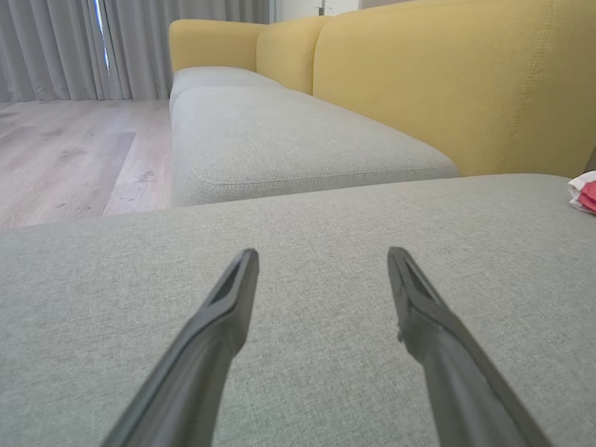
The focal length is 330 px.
The yellow backrest @ (467, 79) sits 681 mm from the camera.
Pixel (189, 66) has a depth from the camera of 2445 mm.
The camera is separated from pixel (345, 26) by 1210 mm.
Pixel (188, 82) lies at a distance from the yellow backrest @ (467, 79) of about 1349 mm.
Along the viewing axis, pixel (188, 82) lies beyond pixel (558, 11) by 1090 mm.
The distance of pixel (345, 26) from pixel (189, 66) is about 1620 mm.
